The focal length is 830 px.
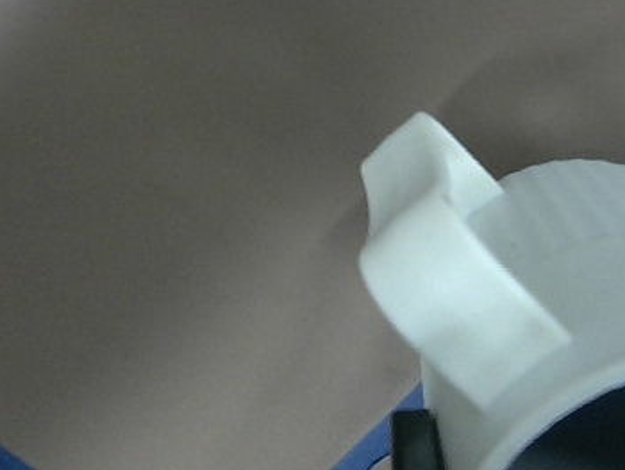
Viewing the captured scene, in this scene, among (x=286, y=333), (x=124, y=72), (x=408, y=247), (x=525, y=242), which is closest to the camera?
(x=408, y=247)

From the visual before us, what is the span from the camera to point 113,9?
7.81 inches

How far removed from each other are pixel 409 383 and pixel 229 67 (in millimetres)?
100

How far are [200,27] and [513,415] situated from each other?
124 millimetres

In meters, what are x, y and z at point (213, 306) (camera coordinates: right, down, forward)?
(-0.026, 0.019, 0.225)

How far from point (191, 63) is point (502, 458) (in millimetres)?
126

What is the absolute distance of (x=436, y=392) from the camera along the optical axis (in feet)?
0.489

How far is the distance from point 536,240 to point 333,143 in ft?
0.232

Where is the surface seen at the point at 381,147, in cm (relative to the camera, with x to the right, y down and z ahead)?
(1.6, -2.1, 19.5)

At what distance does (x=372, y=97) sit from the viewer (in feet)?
0.672

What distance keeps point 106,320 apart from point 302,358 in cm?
5.3

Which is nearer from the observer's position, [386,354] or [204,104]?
[204,104]

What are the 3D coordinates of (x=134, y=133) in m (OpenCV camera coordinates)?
(-0.044, -0.026, 0.209)

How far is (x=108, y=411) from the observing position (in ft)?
0.774

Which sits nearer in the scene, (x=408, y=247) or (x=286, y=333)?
(x=408, y=247)

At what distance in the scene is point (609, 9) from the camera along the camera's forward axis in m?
0.197

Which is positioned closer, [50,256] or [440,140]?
[440,140]

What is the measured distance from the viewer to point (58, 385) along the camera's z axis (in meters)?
0.233

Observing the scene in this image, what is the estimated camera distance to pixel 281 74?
203 millimetres

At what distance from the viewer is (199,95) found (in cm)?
20.5

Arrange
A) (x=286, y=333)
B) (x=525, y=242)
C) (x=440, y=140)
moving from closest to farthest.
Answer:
(x=525, y=242), (x=440, y=140), (x=286, y=333)

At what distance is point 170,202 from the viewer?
8.47 inches

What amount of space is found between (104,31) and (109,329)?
0.079m
